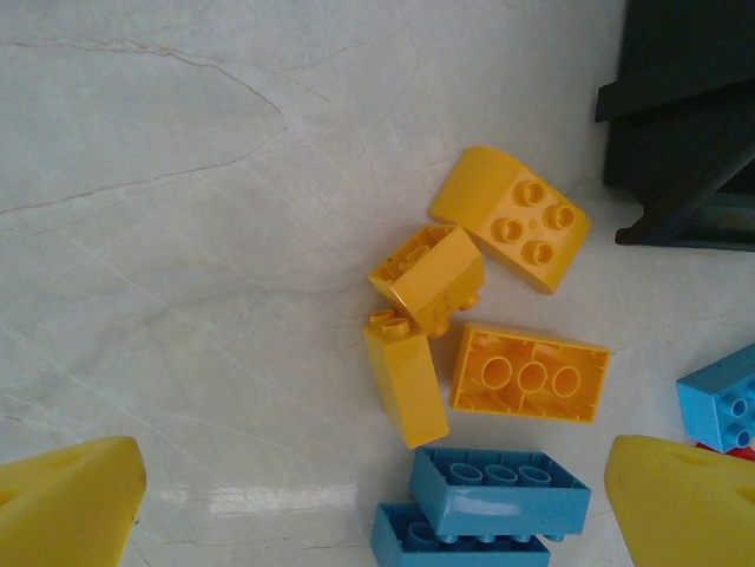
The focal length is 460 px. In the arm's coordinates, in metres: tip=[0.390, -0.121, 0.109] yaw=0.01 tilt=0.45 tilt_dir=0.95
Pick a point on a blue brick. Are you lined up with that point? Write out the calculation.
Blue brick: pixel (546, 504)
Spot straight below the gripper: (309, 357)
Error right in the image ≈ 0.085 m
Error up in the image ≈ -0.057 m
Image right, in the arm's axes = (cos(yaw), sin(yaw)) = (cos(0.01), sin(0.01)) = (1.000, 0.010)
Image up, in the arm's axes = (-sin(yaw), cos(yaw)) = (-0.010, 1.000)
Move = error right × image right + error up × image up = 0.085 × (1.000, 0.010) + (-0.057) × (-0.010, 1.000) = (0.086, -0.056) m
Target = tip + move = (0.390, -0.121) + (0.086, -0.056) = (0.476, -0.177) m
Distance to move = √(0.086² + (-0.056)²) = 0.103 m
Lined up (within 0.02 m)? 0.103 ≥ 0.02, so no
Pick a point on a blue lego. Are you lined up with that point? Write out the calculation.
Blue lego: pixel (716, 395)
Spot straight below the gripper: (309, 357)
Error right in the image ≈ 0.181 m
Error up in the image ≈ -0.026 m
Image right, in the arm's axes = (cos(yaw), sin(yaw)) = (cos(0.01), sin(0.01)) = (1.000, 0.010)
Image up, in the arm's axes = (-sin(yaw), cos(yaw)) = (-0.010, 1.000)
Move = error right × image right + error up × image up = 0.181 × (1.000, 0.010) + (-0.026) × (-0.010, 1.000) = (0.181, -0.024) m
Target = tip + move = (0.390, -0.121) + (0.181, -0.024) = (0.571, -0.145) m
Distance to move = √(0.181² + (-0.024)²) = 0.183 m
Lined up (within 0.02 m)? 0.183 ≥ 0.02, so no
